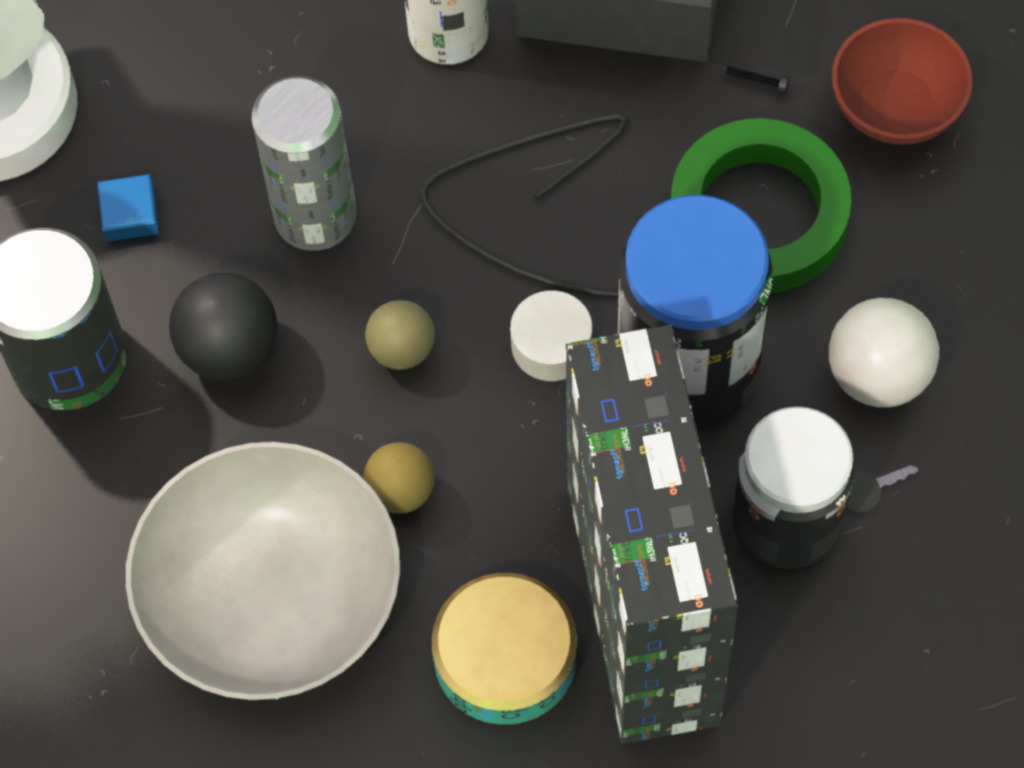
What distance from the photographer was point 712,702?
5.066 feet

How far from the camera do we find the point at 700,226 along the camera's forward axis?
5.106 ft

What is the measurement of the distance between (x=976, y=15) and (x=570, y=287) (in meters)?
0.336

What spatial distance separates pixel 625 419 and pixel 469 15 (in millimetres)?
394

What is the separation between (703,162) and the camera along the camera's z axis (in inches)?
67.68

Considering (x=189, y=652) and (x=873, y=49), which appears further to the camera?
(x=873, y=49)

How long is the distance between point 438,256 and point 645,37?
20.1 cm

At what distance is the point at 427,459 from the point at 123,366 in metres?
0.207

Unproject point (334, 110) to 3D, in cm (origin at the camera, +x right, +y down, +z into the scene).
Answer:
(-10.6, -16.3, 161.5)

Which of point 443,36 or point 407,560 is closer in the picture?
point 407,560

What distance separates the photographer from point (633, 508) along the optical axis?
1.424 metres

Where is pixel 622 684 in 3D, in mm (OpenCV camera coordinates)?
(61, 167, 1499)

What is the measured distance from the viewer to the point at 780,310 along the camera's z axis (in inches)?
66.96

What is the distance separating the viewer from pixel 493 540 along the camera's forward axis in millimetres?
1641

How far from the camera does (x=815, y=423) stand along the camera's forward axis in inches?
61.26

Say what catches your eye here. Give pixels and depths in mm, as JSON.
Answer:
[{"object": "bowl", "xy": [901, 80], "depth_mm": 1764}, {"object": "can", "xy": [504, 648], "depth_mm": 1575}]

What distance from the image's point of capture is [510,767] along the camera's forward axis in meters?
1.581

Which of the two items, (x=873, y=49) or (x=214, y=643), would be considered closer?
(x=214, y=643)
